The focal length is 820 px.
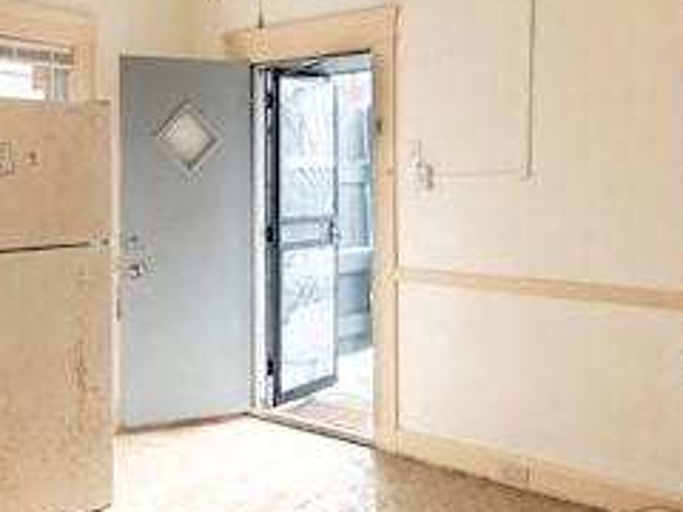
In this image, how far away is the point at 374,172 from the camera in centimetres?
411

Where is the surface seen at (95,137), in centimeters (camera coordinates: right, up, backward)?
(-93, 45, -295)

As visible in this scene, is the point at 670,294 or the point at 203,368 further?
the point at 203,368

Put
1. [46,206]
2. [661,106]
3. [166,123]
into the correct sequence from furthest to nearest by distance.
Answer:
[166,123], [661,106], [46,206]

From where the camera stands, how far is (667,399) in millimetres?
3598

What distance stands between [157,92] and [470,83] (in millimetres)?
1520

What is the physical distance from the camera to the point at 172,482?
11.9 feet

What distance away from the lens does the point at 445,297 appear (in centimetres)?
399

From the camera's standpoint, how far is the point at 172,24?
4484 millimetres

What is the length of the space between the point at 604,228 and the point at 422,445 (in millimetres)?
1287

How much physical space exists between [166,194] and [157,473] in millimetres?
1379

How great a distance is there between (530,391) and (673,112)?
1.28 m

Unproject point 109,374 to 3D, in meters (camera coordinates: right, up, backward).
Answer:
(-0.90, -0.46, -3.11)

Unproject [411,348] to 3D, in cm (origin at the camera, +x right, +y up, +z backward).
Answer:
(28, -42, -410)

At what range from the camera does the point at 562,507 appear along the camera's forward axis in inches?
146

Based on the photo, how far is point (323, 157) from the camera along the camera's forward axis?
516 centimetres

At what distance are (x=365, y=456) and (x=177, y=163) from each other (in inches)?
67.2

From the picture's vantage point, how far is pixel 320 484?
374 cm

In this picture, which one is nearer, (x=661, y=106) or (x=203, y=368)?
(x=661, y=106)

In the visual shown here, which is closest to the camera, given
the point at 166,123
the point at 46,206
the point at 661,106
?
the point at 46,206

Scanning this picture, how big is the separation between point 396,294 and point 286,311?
0.95 m

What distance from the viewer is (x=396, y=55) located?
3.99 m
